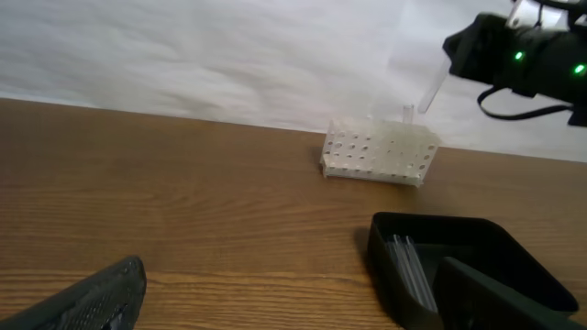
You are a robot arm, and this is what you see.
The side-to-side move that centers the gripper on the white perforated rack at (378, 155) is 127 mm to the right.
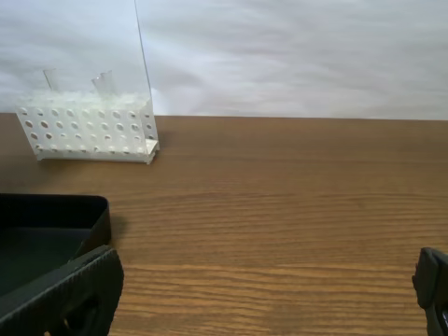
The side-to-side move that centers the gripper on the rack at (88, 126) is 267 mm to the left.
